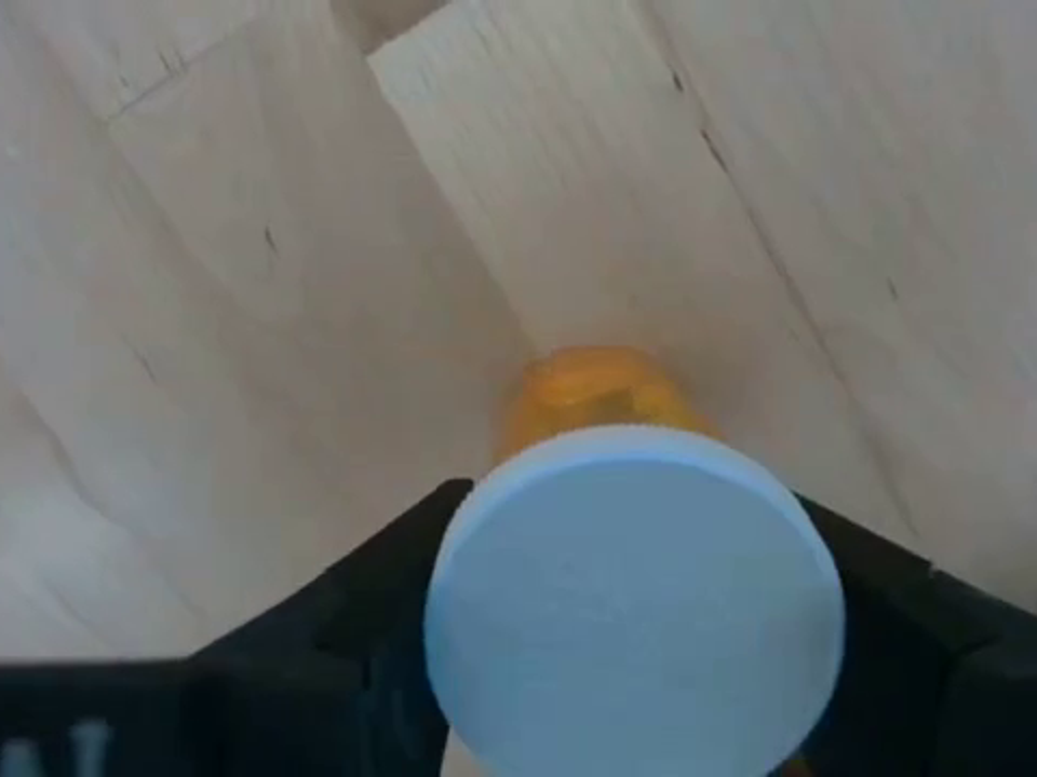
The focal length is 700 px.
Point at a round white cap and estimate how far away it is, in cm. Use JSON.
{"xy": [636, 618], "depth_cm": 6.8}
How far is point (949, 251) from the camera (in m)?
0.121
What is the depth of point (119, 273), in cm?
13.0
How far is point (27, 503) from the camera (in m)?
0.144
